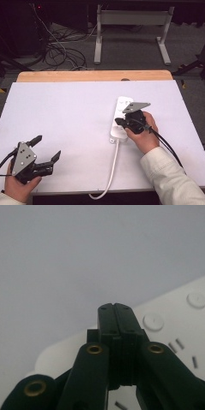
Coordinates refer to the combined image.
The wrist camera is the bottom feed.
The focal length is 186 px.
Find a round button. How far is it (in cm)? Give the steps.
Pixel: (154, 321)
Edges: (143, 322), (163, 322)
Span in pixels = 163 − 143 = 20 px
Actual span ≈ 1.4 cm
Distance = focal length × actual span / span in pixels = 186 × 1.4 / 20 = 13.0 cm
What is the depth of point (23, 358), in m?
0.148
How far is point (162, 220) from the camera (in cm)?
24.5
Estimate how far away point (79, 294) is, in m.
0.181
